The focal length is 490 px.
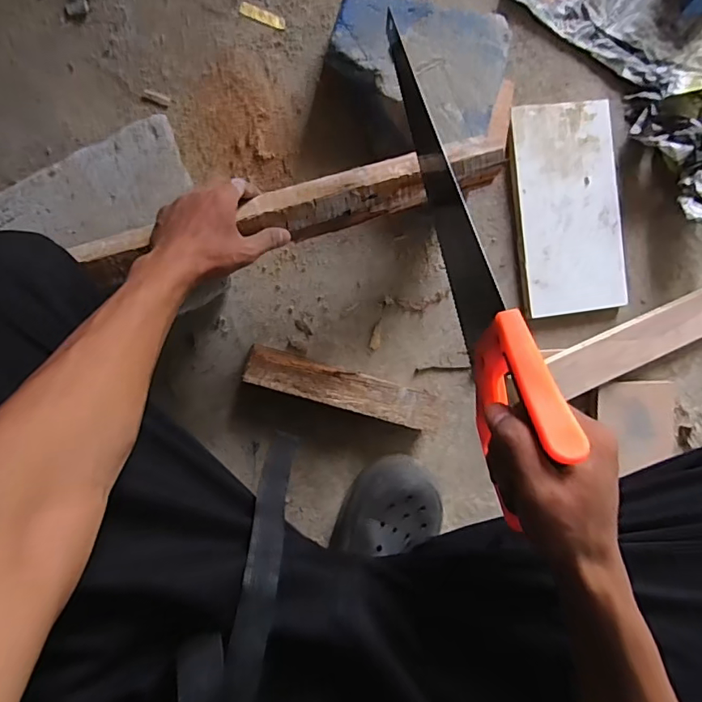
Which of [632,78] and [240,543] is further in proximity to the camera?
[632,78]

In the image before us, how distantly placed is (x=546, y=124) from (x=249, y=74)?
384mm

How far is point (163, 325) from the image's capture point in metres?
0.349

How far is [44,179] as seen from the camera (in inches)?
18.85

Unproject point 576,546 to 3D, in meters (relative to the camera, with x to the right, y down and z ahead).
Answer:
(0.130, 0.113, 0.305)

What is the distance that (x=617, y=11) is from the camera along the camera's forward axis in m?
0.650

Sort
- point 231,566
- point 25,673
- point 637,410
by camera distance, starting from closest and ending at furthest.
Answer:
1. point 25,673
2. point 231,566
3. point 637,410

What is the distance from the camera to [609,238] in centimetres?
66.8

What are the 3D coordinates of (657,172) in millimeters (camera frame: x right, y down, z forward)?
(407, -242, 675)

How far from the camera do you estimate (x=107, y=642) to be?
31.9cm

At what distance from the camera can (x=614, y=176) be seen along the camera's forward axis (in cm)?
65.6

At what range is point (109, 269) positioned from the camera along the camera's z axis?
44.8 cm

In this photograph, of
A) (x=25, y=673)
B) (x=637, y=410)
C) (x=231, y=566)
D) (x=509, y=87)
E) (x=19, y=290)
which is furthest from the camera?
(x=637, y=410)

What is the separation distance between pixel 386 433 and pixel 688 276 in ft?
1.564

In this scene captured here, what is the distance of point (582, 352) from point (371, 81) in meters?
0.436

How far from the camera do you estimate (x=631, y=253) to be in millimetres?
700

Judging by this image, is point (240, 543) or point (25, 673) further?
point (240, 543)

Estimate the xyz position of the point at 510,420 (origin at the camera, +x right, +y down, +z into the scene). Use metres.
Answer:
(0.096, 0.042, 0.313)

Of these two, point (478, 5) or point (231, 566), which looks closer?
point (231, 566)

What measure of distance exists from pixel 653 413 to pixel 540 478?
49.1 cm

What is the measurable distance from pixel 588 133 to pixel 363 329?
1.277 ft

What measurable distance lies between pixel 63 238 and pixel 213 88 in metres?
0.256

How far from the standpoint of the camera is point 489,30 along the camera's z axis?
0.550 meters
